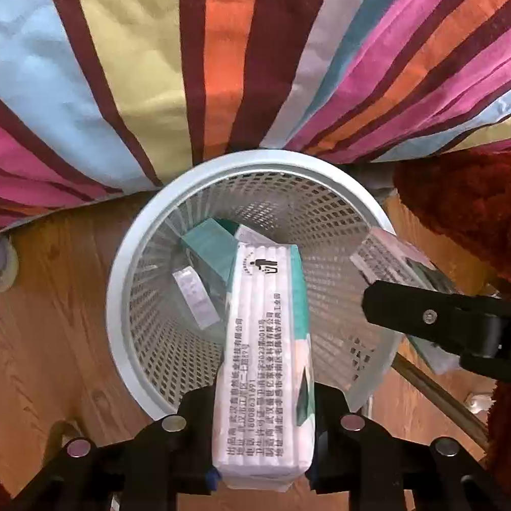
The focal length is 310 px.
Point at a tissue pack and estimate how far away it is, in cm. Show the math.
Position in the image: (264, 361)
Endpoints: (221, 364), (312, 369)
Span in pixels = sqrt((312 - 221)^2 + (369 - 364)^2) = 91 px
Actual span ≈ 2.3 cm
Depth = focal length * actual span / span in pixels = 310 * 2.3 / 91 = 7.8 cm
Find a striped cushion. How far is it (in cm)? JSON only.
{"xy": [160, 63], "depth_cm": 8.9}
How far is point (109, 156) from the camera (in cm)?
14.8
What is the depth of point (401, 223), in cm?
51.1
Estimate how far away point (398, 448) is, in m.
0.065
